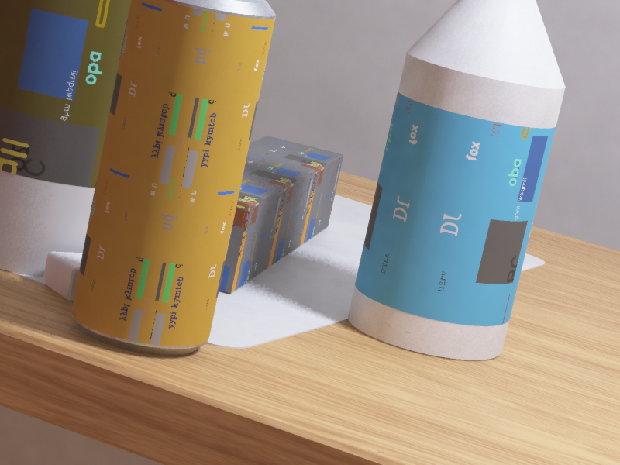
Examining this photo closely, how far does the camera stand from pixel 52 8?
0.739m

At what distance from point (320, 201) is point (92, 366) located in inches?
11.53

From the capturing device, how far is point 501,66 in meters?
0.751

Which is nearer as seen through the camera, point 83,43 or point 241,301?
point 83,43

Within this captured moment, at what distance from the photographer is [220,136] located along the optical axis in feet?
2.204

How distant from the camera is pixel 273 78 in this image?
136.9cm

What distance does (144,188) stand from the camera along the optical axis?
67.2cm

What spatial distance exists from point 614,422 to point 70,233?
0.762 feet

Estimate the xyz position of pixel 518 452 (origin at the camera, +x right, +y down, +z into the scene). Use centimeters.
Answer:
(7.5, 7.9, 66.9)

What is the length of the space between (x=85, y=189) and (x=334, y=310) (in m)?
0.126

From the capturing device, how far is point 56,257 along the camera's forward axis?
2.443ft

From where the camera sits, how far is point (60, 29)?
2.430 feet

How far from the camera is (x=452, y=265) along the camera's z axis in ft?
2.509

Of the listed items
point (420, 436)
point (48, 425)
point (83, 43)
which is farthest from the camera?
point (48, 425)

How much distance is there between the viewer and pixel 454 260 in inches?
30.09

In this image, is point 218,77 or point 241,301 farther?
point 241,301

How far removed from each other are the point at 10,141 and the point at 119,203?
0.095 meters

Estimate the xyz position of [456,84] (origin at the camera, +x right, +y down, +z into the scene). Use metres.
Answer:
(0.059, -0.060, 0.752)

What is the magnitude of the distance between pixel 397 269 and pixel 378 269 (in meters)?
0.011

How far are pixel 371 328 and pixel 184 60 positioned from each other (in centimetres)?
17.2

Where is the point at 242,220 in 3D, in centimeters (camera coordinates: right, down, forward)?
(-2.9, -0.5, 79.3)

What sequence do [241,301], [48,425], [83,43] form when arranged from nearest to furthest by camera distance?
1. [83,43]
2. [241,301]
3. [48,425]

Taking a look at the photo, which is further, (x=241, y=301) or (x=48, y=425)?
(x=48, y=425)
